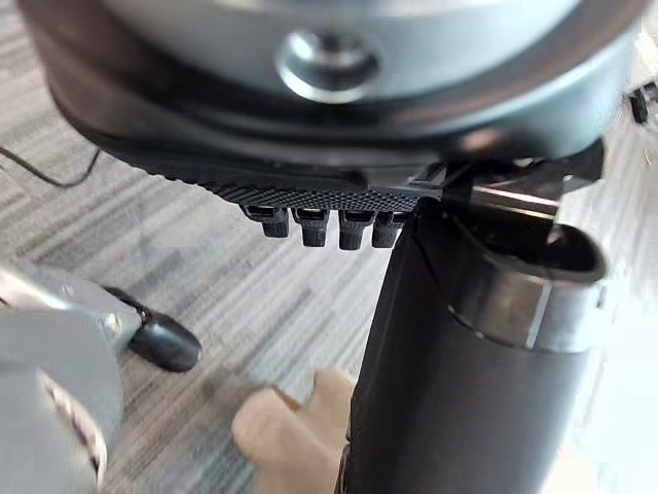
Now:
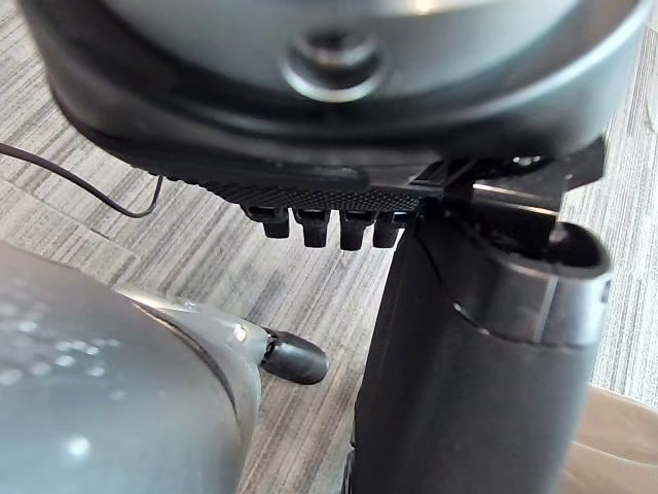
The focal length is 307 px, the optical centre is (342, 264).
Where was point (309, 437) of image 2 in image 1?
[156, 425]
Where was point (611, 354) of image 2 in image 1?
hidden
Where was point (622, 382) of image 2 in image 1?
hidden
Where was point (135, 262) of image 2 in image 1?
[20, 197]
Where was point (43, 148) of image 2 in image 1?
out of view
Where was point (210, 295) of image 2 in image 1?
[94, 255]
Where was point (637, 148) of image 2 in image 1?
hidden
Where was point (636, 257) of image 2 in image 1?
hidden
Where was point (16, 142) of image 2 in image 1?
out of view
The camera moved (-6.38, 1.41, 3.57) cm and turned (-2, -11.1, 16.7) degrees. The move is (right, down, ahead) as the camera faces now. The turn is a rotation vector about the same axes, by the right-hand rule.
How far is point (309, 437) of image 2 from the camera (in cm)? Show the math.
Same point in image 1: (156, 425)
Lens distortion: small
With the camera's turn undone = (156, 425) rotated by (2, 11.1, -16.7) degrees = (277, 434)
Shift in x = 277 - 309 = -32 px
Pixels from centre = 277 - 342 = -65 px
Depth = (focal length * move right - pixels from centre * move ahead) / shift = (307 * (-6.38) - (-65) * 3.57) / (-32) = (-1958.66 - (-232.05)) / (-32) = -1726.61 / (-32) = 54.0 cm
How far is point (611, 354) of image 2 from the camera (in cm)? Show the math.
Same point in image 1: hidden, so can't triangulate
Estimated depth ≈ 69.2 cm
